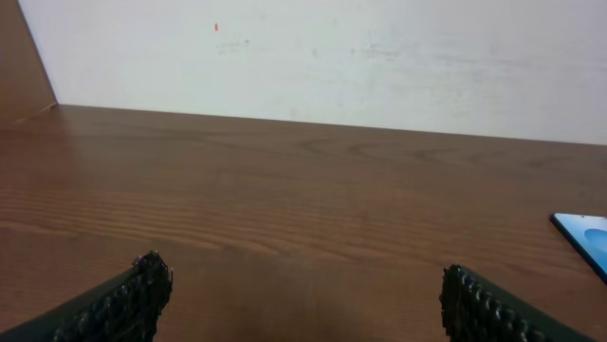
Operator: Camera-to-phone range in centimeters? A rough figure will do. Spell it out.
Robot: thirty-seven centimetres
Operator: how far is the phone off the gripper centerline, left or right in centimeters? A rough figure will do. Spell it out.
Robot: thirty-three centimetres right
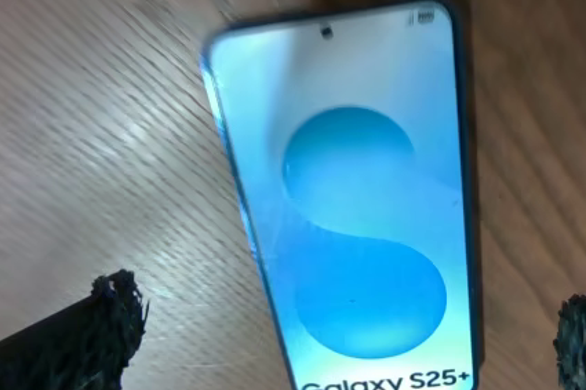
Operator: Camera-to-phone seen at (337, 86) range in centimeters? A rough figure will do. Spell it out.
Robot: thirteen centimetres
